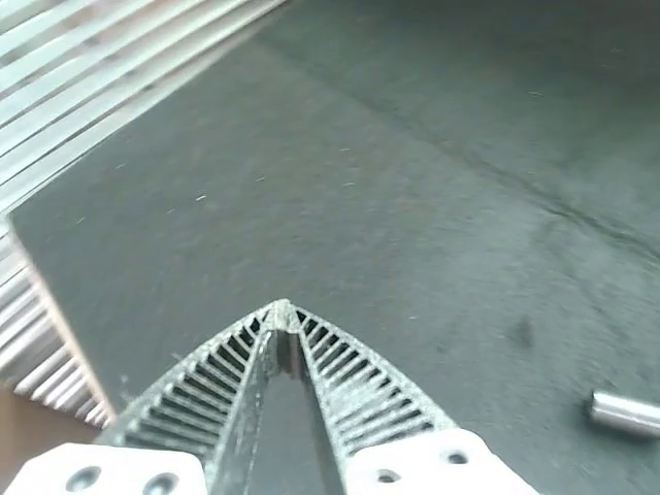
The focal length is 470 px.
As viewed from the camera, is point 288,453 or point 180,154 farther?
point 180,154

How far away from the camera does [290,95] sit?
1.475 feet

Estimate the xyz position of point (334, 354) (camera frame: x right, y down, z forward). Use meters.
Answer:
(0.003, 0.026, 0.106)

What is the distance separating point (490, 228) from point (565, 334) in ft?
0.280

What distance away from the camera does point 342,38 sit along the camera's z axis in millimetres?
488

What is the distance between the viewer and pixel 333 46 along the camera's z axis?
48.4 cm

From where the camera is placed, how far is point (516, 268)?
30.9 cm

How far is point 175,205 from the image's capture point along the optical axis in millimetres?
392

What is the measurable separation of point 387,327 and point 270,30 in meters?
0.374

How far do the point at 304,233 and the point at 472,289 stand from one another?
127mm

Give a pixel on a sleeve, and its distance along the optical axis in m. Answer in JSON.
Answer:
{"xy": [624, 411], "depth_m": 0.248}

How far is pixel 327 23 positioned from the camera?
1.676 feet

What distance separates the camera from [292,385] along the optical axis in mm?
288

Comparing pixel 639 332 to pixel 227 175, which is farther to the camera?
pixel 227 175

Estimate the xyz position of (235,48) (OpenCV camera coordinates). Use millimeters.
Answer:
(-92, -208, 510)

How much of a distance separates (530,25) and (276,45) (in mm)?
251

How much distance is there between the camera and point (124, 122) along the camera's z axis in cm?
47.1
